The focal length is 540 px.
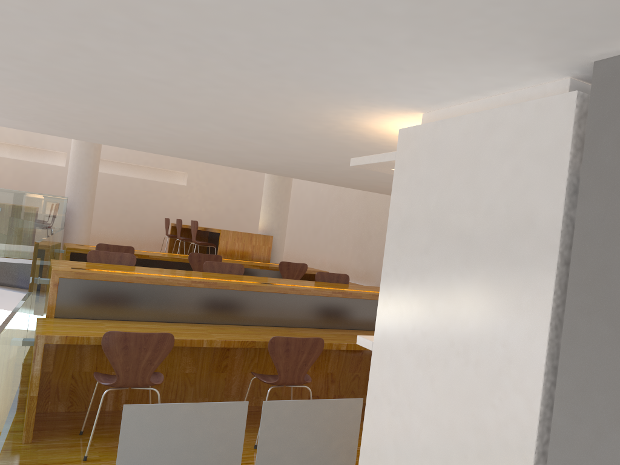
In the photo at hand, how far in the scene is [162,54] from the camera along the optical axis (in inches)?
30.0

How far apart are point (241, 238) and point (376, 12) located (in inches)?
271

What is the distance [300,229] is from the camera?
1092cm

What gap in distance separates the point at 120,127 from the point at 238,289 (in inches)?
106

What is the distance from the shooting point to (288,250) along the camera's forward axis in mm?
11328

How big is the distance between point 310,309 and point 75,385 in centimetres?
178

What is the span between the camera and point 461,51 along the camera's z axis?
0.62m

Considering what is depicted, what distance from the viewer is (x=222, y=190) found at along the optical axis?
11.0 meters

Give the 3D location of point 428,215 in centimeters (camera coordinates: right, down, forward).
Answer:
(18, -3, 82)

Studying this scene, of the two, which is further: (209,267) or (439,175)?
(209,267)

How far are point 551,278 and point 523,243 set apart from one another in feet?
0.20

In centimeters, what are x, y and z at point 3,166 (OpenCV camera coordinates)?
(-526, -113, 923)

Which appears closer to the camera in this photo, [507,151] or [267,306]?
[507,151]

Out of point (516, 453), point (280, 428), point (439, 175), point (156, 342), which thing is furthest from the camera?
point (156, 342)

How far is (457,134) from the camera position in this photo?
79 centimetres

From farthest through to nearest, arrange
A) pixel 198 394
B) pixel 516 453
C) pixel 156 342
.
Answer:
pixel 198 394, pixel 156 342, pixel 516 453

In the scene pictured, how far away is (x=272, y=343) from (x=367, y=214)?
18.4ft

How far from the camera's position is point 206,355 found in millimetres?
3907

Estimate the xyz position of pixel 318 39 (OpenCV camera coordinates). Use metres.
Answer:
(0.01, -0.23, 0.63)

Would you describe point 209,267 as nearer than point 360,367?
No

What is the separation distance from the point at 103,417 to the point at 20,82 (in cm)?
297

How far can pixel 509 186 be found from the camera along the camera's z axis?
0.69 meters

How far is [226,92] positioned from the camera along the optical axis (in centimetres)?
93
